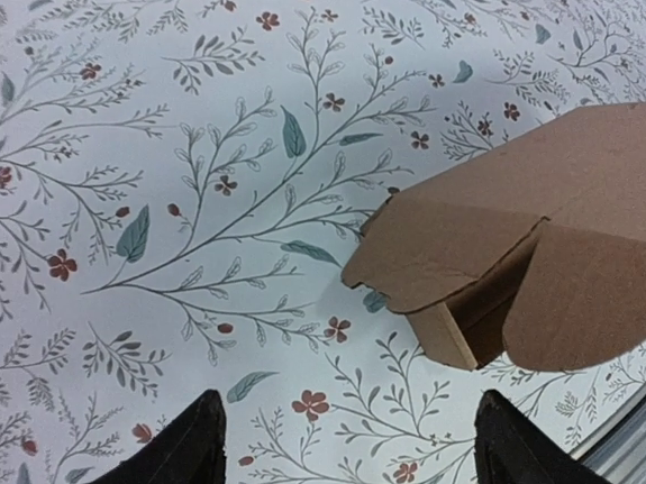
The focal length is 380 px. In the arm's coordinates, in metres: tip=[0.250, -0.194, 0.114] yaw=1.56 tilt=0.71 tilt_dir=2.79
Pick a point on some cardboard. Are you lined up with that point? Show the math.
Cardboard: at (549, 250)
Spot straight below the gripper: (294, 357)
Offset right in the image: about 0.047 m
Offset up in the image: about 0.043 m
Image right, in the arm's axes = (cos(yaw), sin(yaw)) = (cos(1.56), sin(1.56)) = (0.011, 1.000)
Image up, in the arm's axes = (-sin(yaw), cos(yaw)) = (-1.000, 0.011)
Move = offset right * image right + offset up * image up = 0.047 * (0.011, 1.000) + 0.043 * (-1.000, 0.011) = (-0.042, 0.047) m
Goal = tip + move = (0.250, -0.194) + (-0.042, 0.047) = (0.208, -0.147) m
Length of the move = sqrt((-0.042)^2 + 0.047^2) = 0.063 m
Lined up (within 0.02 m)? 0.063 >= 0.02, so no
